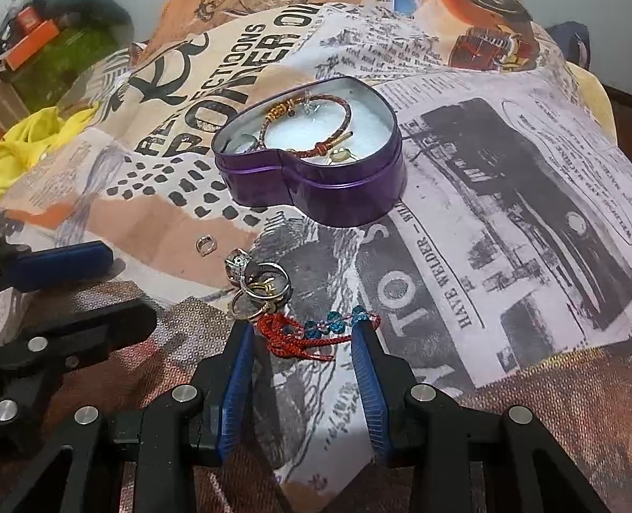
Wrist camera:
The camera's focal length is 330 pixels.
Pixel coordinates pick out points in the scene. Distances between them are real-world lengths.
(1) Straight-line distance, the spot at (509, 383) to the spot at (239, 317)? No need to be exact.
Solution: 0.11m
(2) Which has the larger distance to the camera, the spot at (475, 138) or the spot at (239, 317)?
Solution: The spot at (475, 138)
(3) Please report the distance between the lens and the spot at (118, 82). No need to be exact.
Solution: 0.56m
(4) The spot at (103, 231) closer than the spot at (509, 383)? Return a boolean.
Solution: False
(5) Estimate how far from the lens the spot at (321, 347) is. No need to be exact.
Solution: 0.12m
(6) For this image, determine the depth of the spot at (403, 348). No need to be exact.
Solution: 0.12m
